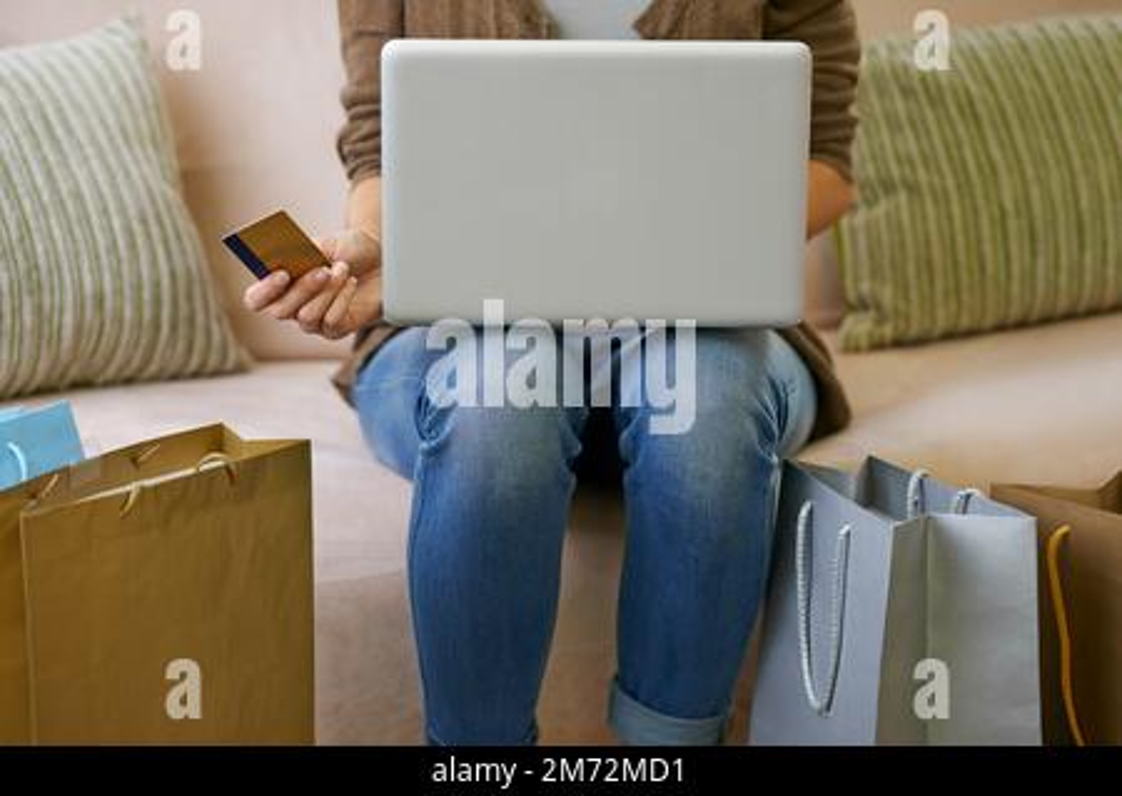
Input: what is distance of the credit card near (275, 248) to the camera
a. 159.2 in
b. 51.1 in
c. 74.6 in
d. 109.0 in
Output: c. 74.6 in
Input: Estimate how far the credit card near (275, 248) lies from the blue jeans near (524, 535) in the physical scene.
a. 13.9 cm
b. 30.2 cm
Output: b. 30.2 cm
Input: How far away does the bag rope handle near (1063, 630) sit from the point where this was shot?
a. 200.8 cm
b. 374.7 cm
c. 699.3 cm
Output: a. 200.8 cm
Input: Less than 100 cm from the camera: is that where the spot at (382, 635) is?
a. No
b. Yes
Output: a. No
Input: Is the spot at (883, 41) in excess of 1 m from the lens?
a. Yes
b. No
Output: a. Yes
